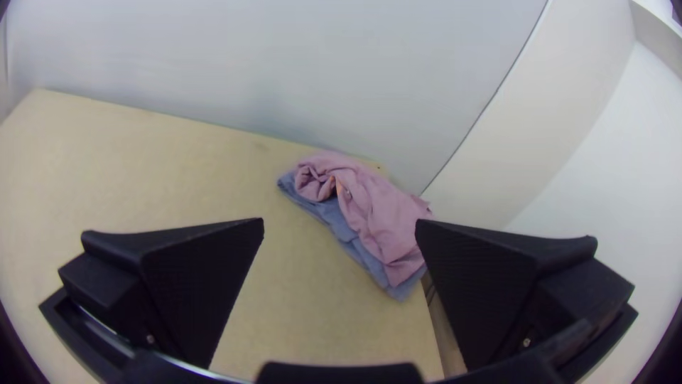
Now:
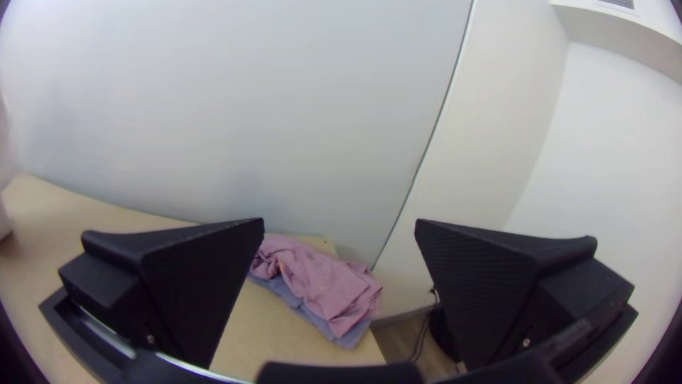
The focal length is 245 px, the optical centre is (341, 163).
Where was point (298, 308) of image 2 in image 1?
[349, 243]
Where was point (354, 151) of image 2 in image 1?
[427, 71]
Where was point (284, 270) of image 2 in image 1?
[341, 193]
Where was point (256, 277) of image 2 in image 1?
[301, 198]
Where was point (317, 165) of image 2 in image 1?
[385, 78]
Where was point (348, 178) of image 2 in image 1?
[414, 100]
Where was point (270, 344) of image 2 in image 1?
[310, 287]
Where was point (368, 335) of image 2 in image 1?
[418, 285]
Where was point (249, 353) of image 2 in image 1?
[284, 297]
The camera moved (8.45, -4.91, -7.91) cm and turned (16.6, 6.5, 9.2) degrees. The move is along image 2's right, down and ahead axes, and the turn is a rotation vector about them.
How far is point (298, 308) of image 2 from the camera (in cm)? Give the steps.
Same point in image 1: (349, 243)
Lens distortion: too large to triangulate
Depth ≈ 41.1 cm
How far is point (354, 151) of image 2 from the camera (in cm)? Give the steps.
Same point in image 1: (427, 71)
Lens distortion: too large to triangulate
Depth ≈ 68.7 cm
